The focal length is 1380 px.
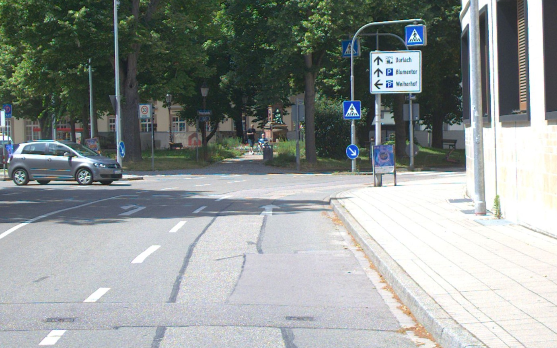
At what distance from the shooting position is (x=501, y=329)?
10.1 meters

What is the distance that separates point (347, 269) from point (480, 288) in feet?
13.0

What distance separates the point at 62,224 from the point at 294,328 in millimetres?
14280

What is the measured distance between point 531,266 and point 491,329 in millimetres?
4543

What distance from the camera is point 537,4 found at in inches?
778

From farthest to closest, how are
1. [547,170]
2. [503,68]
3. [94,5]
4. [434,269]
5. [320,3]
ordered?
[320,3] > [94,5] > [503,68] > [547,170] > [434,269]

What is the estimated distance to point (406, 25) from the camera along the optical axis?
211 ft

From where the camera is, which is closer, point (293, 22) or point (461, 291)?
point (461, 291)

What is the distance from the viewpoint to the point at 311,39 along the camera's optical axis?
6194cm

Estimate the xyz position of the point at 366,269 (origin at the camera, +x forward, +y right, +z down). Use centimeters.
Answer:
(1645, 105, 113)

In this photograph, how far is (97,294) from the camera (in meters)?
13.9

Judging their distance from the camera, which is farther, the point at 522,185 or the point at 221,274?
the point at 522,185

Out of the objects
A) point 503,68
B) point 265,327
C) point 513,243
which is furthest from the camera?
point 503,68

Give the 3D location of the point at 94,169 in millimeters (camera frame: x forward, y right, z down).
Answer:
(47681, -6376, -163)

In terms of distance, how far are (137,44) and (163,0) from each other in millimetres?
3495

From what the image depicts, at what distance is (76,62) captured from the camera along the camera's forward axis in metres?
72.4

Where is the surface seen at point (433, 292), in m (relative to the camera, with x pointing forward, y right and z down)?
(12.80, 1.43, 1.09)

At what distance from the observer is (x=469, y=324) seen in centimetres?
1056

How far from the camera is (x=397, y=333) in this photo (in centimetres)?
1125

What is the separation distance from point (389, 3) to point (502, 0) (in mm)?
40214

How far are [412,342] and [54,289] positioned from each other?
15.9 feet

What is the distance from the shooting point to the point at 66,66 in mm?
73779
